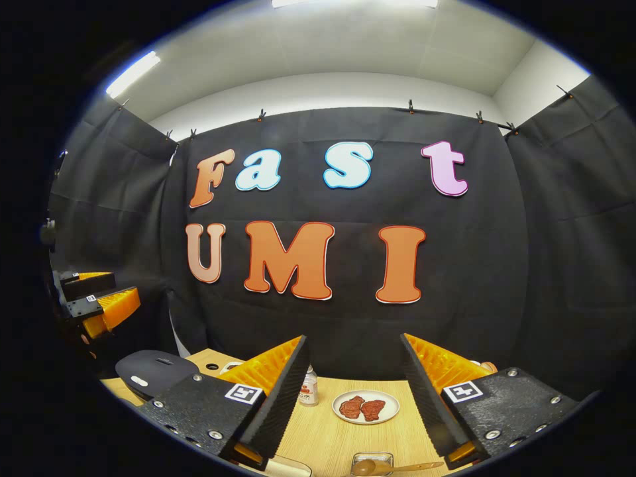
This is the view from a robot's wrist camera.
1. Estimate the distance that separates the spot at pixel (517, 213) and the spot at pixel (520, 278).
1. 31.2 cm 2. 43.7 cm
1.
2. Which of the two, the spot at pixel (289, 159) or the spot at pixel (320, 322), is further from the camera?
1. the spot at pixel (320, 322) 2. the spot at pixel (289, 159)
2.
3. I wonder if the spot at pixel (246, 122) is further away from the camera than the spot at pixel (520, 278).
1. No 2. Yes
2.
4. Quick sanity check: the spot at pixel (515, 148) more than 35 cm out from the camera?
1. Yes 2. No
1.
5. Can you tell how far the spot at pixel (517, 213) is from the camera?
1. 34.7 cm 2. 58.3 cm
2.
